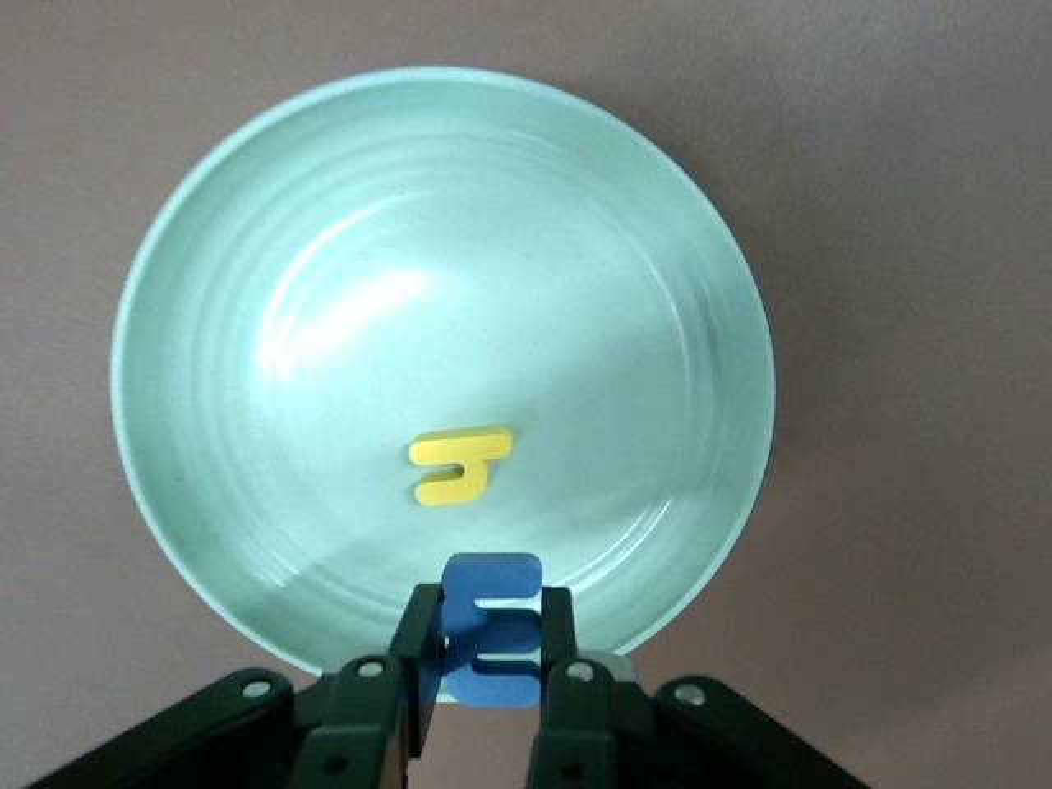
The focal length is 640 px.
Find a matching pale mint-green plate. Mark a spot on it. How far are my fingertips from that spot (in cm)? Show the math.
Where the fingertips would meet: at (491, 642), depth ≈ 16.4 cm
Matching pale mint-green plate: at (421, 250), depth ≈ 20.0 cm
Ahead = object depth - fingertip depth = 20.0 - 16.4 = 3.6 cm
Right of the fingertips ≈ -2.4 cm
Down from the fingertips ≈ -10.9 cm
Straight-line distance = sqrt(ahead^2 + right^2 + down^2) = sqrt(3.6^2 + (-2.4)^2 + (-10.9)^2) = 11.7 cm
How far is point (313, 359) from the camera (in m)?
0.21
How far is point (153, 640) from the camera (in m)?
0.24
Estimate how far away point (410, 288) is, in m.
0.20
